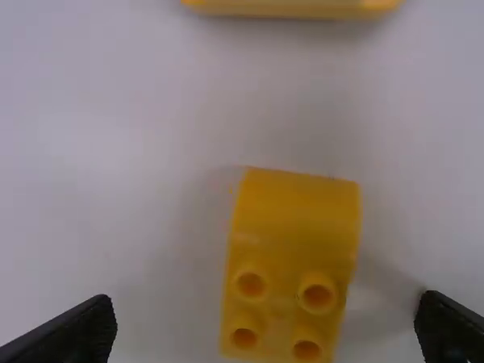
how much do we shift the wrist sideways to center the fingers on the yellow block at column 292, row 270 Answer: I'd say 0.6 cm to the right.
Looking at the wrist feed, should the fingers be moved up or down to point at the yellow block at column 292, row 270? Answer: Looks like up.
